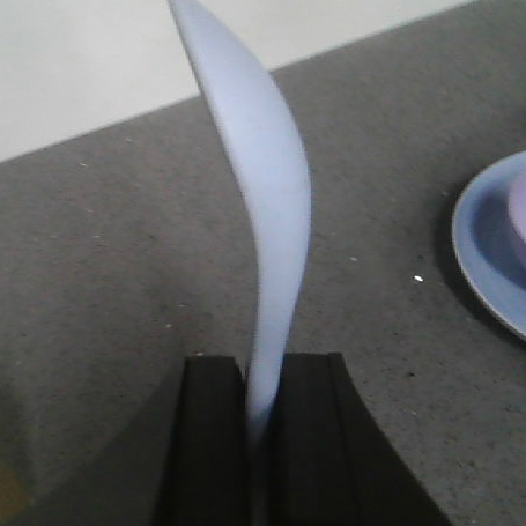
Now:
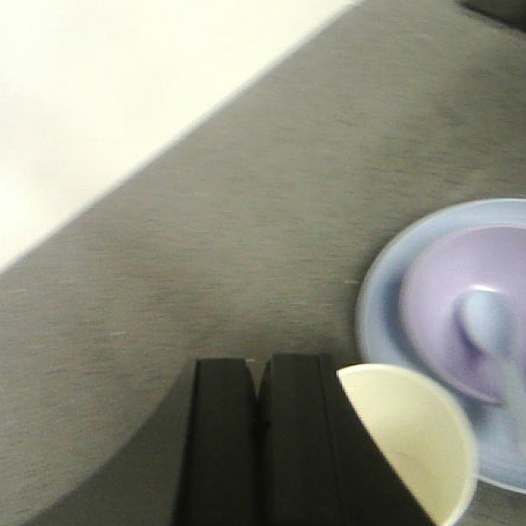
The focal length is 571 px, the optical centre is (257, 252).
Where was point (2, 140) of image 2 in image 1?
out of view
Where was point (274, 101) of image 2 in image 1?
[399, 37]
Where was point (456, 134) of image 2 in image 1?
out of view
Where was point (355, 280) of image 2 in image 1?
[454, 190]
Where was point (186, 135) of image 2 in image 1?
[311, 48]
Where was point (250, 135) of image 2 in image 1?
[371, 60]
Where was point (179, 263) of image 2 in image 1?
hidden
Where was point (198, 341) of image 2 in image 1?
hidden
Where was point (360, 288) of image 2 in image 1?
[457, 197]
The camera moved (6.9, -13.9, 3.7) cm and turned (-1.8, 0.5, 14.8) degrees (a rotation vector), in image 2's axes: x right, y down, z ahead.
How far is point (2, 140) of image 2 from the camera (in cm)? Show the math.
Match in image 1: out of view, so can't triangulate
Depth by eye ~ 50.7 cm
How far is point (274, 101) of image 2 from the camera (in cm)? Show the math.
Match in image 1: (399, 37)
Lens distortion: small
With the camera's turn undone = (399, 37) rotated by (1.8, -0.5, -14.8) degrees = (333, -12)
Parallax in y = -12 - 101 = -113 px
Pixels from centre = -12 - 252 = -264 px
Depth = (focal length * move down - pixels from centre * move ahead) / parallax = (571 * (-13.9) - (-264) * 3.7) / (-113) = (-7936.9 - (-976.8)) / (-113) = -6960.1 / (-113) = 61.6 cm
